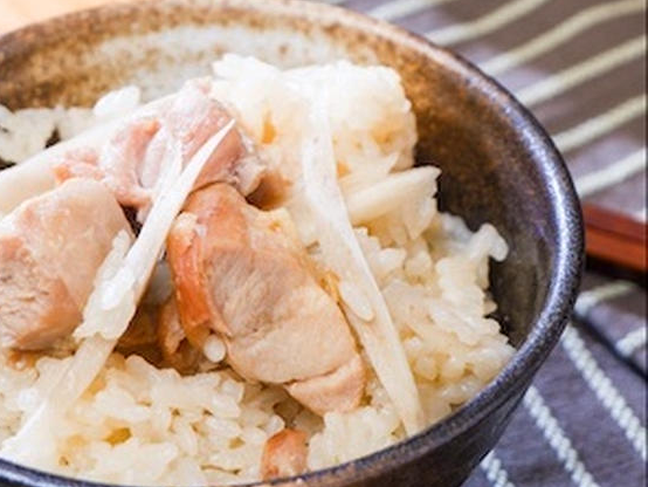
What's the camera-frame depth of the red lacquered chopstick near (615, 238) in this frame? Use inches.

16.2 inches.

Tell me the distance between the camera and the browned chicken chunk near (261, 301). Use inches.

12.4 inches.

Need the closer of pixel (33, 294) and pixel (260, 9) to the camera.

Pixel (33, 294).

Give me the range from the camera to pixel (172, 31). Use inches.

14.6 inches.

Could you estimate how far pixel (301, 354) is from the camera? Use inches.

12.4 inches.

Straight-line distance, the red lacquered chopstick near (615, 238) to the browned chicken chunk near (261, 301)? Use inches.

4.7 inches.

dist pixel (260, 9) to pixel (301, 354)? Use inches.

3.1 inches.

